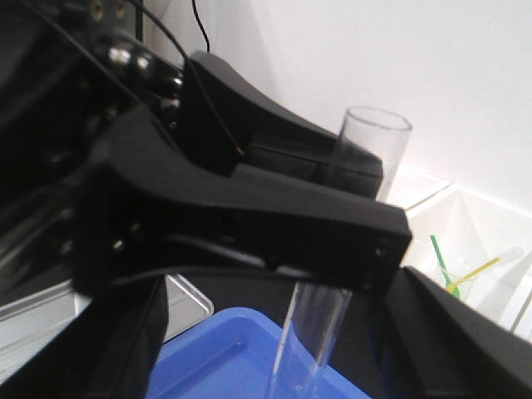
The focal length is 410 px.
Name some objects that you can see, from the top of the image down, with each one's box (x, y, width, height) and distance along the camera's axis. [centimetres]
1. white plastic bin: [403, 186, 129, 151]; 61.7 cm
2. gray metal tray: [0, 274, 214, 110]; 42.8 cm
3. blue plastic bin: [146, 308, 224, 91]; 42.5 cm

